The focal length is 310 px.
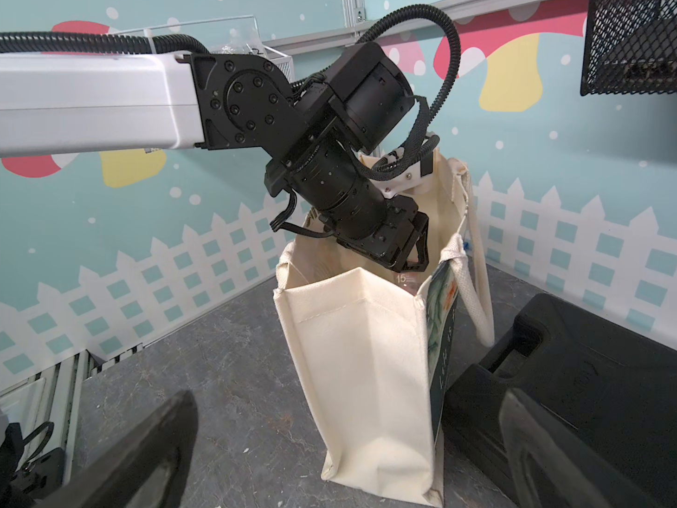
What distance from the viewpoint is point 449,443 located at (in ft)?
1.226

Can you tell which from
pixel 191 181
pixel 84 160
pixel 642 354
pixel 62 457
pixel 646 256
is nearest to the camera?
pixel 642 354

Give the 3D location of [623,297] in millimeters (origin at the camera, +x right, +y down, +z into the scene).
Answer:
(442, 63, 469)

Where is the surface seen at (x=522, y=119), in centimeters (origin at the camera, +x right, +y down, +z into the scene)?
(30.2, -20.6, 48.9)

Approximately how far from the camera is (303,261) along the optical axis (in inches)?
11.11

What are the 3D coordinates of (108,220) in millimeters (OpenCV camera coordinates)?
(-413, -58, 575)

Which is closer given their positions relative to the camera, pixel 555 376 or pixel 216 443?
pixel 555 376

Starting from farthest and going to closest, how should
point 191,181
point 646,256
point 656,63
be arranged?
point 191,181 → point 646,256 → point 656,63

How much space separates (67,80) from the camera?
181mm

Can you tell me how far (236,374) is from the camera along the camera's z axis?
0.515 metres

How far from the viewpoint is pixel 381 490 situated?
34.1 centimetres

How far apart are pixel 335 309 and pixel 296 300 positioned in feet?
0.108

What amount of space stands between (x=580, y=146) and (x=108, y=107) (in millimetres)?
558

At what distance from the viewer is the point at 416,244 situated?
0.353m

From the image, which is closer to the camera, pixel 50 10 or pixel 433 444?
pixel 433 444

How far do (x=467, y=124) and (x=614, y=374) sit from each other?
43.5 cm

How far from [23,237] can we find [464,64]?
0.790 meters

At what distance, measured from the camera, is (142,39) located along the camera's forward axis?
0.201 metres

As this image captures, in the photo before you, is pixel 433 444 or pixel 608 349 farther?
pixel 608 349

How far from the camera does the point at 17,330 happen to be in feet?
1.847

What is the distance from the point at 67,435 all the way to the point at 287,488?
1.178 ft

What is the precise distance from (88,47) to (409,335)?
27.4cm

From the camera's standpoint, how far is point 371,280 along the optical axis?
0.234 m
